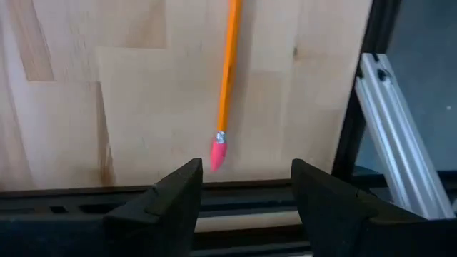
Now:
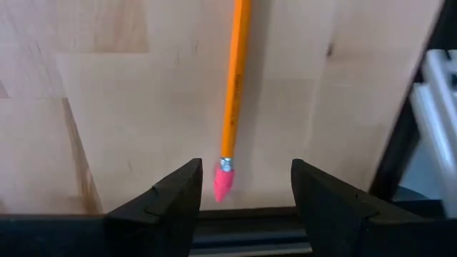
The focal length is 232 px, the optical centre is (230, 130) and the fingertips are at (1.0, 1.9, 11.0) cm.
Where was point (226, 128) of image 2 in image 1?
[221, 107]
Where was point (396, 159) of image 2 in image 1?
[350, 139]
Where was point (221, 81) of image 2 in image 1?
[218, 71]
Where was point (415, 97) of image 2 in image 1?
[358, 88]
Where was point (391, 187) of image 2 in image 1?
[349, 166]
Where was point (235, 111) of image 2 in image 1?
[228, 94]
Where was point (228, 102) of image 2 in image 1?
[223, 86]
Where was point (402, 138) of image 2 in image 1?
[352, 121]
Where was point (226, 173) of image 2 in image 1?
[221, 145]
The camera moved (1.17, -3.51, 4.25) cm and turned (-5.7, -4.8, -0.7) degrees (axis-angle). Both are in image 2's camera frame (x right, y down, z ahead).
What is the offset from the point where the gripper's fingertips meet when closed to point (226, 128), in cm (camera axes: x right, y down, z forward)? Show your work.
In image 1: (221, 107)
Lens distortion: small
Without the rotation = (221, 107) rotated by (5.7, 4.8, 0.7) degrees = (241, 83)
Parallax in y = 83 - 128 = -45 px
Pixels from centre = 83 - 130 = -47 px
Depth = (focal length · move down - pixels from centre · move ahead) / parallax = (232 · (-3.51) - (-47) · 4.25) / (-45) = (-814.32 - (-199.75)) / (-45) = -614.57 / (-45) = 13.7 cm
Right of the camera = (x - centre x) · depth / focal length = (226 - 230) · 13.7 / 232 = -0.2 cm
Down from the camera = (y - centre y) · depth / focal length = (128 - 130) · 13.7 / 232 = -0.1 cm
From the fingertips = (right, down, depth) - fingertips = (-0.2, -0.1, 13.7) - (1.0, 1.9, 11.0) = (-1.2, -2.0, 2.7) cm
Between the fingers? no
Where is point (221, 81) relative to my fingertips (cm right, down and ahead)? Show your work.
In image 1: (218, 71)
Lens distortion: small
Without the rotation = (218, 71) rotated by (5.7, 4.8, 0.7) degrees = (238, 46)
Parallax in y = 46 - 81 = -35 px
Pixels from centre = 46 - 130 = -84 px
Depth = (focal length · move down - pixels from centre · move ahead) / parallax = (232 · (-3.51) - (-84) · 4.25) / (-35) = (-814.32 - (-357)) / (-35) = -457.32 / (-35) = 13.1 cm
Right of the camera = (x - centre x) · depth / focal length = (221 - 230) · 13.1 / 232 = -0.5 cm
Down from the camera = (y - centre y) · depth / focal length = (81 - 130) · 13.1 / 232 = -2.8 cm
From the fingertips = (right, down, depth) - fingertips = (-0.5, -2.8, 13.1) - (1.0, 1.9, 11.0) = (-1.5, -4.7, 2.1) cm
Between the fingers? no
